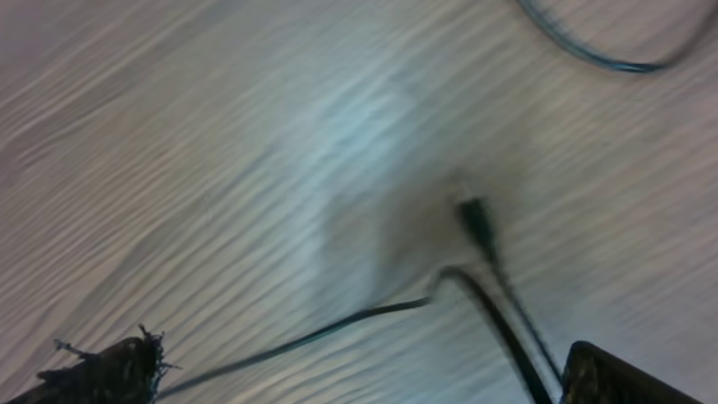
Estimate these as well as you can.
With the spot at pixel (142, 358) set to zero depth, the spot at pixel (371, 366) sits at 167 mm.
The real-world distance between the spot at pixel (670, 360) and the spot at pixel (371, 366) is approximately 176 mm.
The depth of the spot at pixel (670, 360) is 235 mm.
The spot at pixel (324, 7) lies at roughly 241 mm from the camera.
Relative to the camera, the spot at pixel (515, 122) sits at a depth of 234 mm.
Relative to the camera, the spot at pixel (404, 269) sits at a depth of 248 mm.
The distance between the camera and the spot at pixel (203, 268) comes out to 262 mm.
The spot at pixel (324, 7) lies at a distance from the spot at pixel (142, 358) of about 213 mm.
